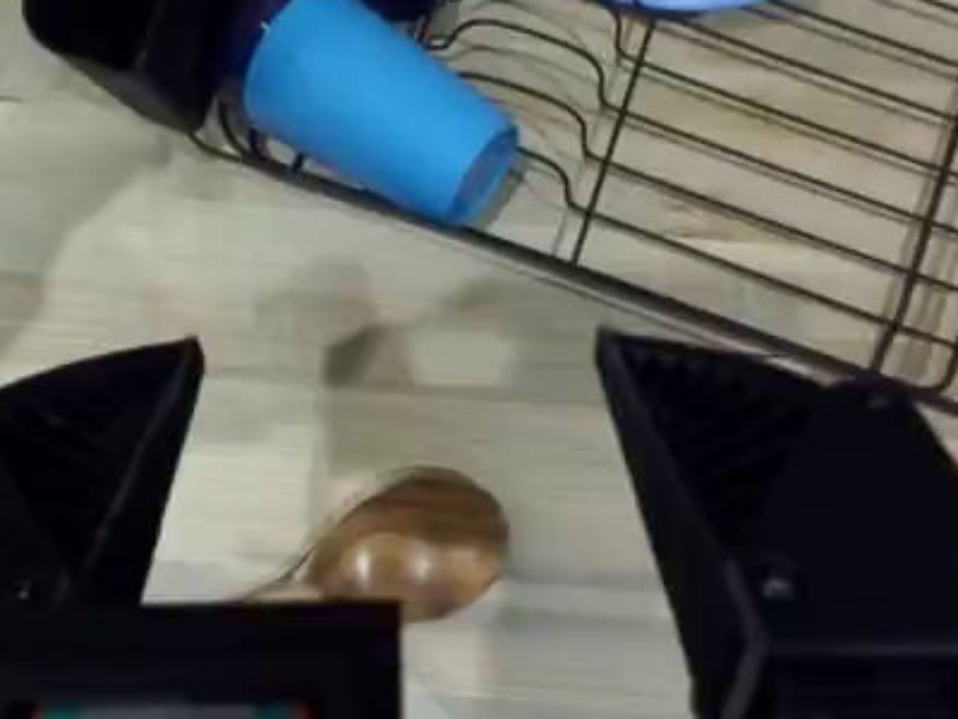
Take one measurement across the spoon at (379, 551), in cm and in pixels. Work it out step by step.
Actual size ≈ 6.3 cm
Opposite edges: (349, 506), (426, 619)
Apparent size = √((426 − 349)² + (619 − 506)²) = 137 px
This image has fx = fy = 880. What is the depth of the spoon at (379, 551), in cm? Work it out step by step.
Distance from the camera = focal length × actual size ÷ apparent size = 880 × 6.3 ÷ 137 = 40.5 cm
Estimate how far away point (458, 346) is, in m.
0.44
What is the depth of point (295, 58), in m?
0.36
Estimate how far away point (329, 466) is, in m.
0.44
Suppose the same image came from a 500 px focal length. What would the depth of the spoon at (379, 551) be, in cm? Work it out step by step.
Distance from the camera = focal length × actual size ÷ apparent size = 500 × 6.3 ÷ 137 = 23.0 cm
